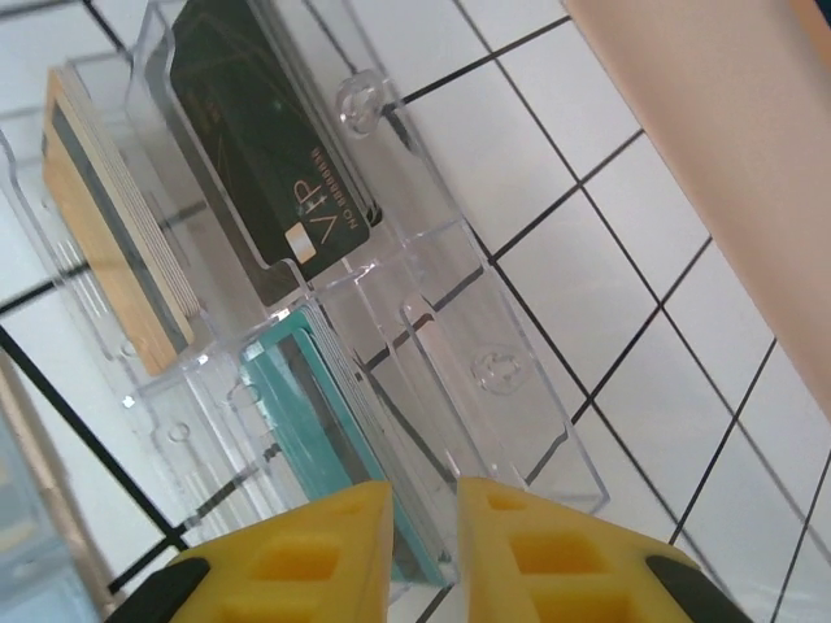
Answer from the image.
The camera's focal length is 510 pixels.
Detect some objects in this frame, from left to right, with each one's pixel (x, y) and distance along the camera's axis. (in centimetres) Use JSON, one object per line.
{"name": "black VIP card", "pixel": [291, 197], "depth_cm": 15.1}
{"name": "clear plastic card holder", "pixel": [407, 361], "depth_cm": 24.7}

